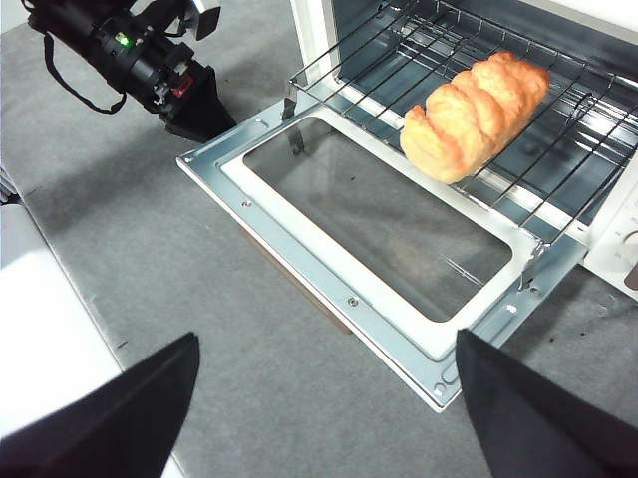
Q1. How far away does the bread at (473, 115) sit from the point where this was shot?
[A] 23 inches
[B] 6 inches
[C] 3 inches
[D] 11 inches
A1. D

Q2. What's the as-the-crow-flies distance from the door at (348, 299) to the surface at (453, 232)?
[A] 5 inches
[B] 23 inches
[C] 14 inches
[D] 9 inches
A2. A

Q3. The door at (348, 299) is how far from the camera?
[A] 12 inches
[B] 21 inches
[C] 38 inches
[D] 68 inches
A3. A

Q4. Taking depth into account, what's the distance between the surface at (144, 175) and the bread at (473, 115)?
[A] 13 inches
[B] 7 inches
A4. A

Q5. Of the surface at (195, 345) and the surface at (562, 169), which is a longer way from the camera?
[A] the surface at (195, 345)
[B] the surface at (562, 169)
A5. B

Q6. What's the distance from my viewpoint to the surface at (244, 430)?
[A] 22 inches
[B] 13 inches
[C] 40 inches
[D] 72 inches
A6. B

